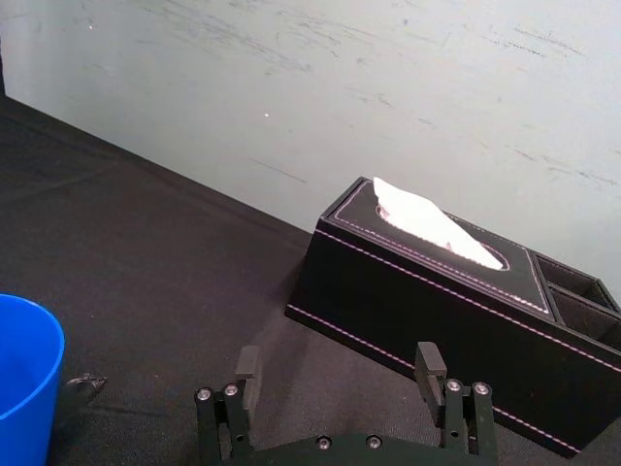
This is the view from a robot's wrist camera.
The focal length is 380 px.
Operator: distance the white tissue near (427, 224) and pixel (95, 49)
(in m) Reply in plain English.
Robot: Roughly 0.781 meters.
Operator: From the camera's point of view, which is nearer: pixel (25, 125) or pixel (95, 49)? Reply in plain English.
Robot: Pixel (25, 125), it seems.
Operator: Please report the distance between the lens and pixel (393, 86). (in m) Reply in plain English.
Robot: That's 0.593 meters.
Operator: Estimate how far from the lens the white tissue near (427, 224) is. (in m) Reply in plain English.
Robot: Around 0.300 meters.
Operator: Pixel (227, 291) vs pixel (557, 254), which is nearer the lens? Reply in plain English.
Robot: Pixel (227, 291) is nearer.
